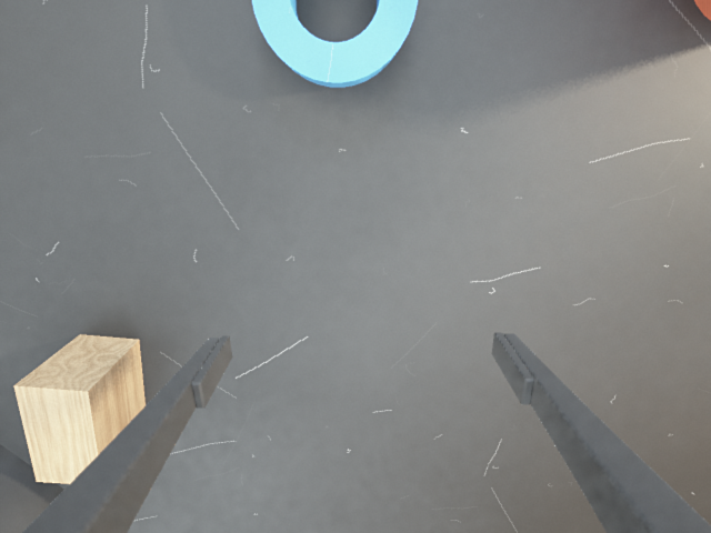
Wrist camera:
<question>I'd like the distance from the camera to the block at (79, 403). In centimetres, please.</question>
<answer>The depth is 16.4 centimetres.</answer>
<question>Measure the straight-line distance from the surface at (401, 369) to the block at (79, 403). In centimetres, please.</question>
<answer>About 15.0 centimetres apart.</answer>
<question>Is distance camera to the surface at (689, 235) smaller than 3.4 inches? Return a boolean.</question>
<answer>False</answer>
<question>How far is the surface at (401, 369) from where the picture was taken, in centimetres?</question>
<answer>Around 21.0 centimetres.</answer>
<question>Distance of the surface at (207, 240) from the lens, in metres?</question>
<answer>I'd say 0.183 metres.</answer>
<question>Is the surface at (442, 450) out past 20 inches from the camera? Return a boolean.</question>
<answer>False</answer>
